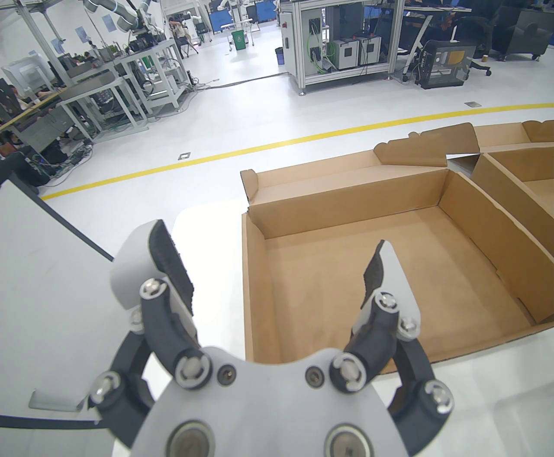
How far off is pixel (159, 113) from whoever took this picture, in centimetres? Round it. 316 cm.
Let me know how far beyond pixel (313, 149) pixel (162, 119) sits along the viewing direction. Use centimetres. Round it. 125 cm.
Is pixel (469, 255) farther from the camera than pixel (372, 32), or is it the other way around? Pixel (372, 32).
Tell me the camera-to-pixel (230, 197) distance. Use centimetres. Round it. 160 cm.
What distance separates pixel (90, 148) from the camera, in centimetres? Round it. 294 cm.
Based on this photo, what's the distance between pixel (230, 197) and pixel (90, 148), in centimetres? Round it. 289 cm.
